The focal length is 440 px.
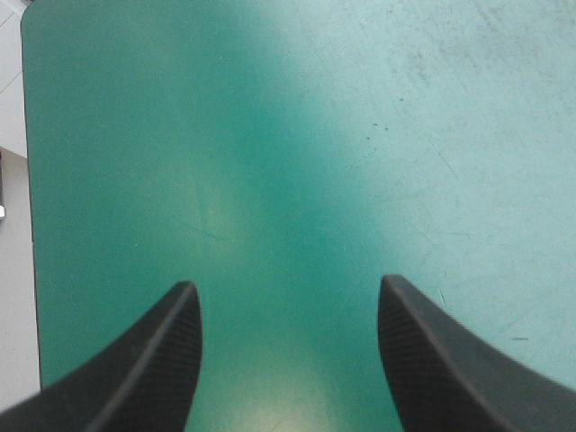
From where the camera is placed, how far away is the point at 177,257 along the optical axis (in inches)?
15.97

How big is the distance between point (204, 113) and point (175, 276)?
0.540ft

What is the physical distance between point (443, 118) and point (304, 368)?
22.1 cm

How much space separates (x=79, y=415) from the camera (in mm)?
63

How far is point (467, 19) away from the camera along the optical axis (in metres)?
0.376

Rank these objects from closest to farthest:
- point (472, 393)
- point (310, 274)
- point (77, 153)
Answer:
point (472, 393) → point (310, 274) → point (77, 153)

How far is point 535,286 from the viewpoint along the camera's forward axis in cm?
29.2

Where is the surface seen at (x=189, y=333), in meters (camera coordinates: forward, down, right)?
(0.106, 0.033, -0.023)

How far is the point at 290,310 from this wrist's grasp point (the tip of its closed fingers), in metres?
0.237

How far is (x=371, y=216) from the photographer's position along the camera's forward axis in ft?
1.146

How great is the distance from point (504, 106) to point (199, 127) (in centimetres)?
27.4

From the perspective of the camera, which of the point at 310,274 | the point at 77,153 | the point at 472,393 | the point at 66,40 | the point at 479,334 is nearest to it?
the point at 472,393

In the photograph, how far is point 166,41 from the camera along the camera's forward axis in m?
0.508

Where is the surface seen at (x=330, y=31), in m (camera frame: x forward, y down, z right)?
(0.425, -0.154, 0.044)

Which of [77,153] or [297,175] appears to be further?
[77,153]

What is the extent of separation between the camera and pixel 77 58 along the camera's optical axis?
0.561m

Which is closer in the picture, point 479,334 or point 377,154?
point 479,334

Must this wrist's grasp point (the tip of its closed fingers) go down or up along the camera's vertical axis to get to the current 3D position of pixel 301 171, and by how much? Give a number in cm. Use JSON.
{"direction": "up", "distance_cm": 5.1}

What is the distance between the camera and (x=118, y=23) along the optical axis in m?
0.553

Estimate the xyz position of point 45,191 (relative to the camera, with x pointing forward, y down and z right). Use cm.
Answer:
(50.5, -0.3, -26.8)

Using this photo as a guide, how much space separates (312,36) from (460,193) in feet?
0.687

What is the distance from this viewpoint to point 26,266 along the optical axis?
1.566 ft

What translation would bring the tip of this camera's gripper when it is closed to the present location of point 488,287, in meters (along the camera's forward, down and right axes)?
(0.182, 0.032, 0.135)

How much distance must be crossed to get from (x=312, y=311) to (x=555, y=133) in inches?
8.57

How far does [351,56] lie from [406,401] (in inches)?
13.97

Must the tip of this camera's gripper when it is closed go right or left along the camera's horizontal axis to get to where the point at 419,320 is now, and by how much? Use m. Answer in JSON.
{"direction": "right", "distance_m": 0.026}

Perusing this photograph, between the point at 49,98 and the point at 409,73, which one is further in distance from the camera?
the point at 49,98
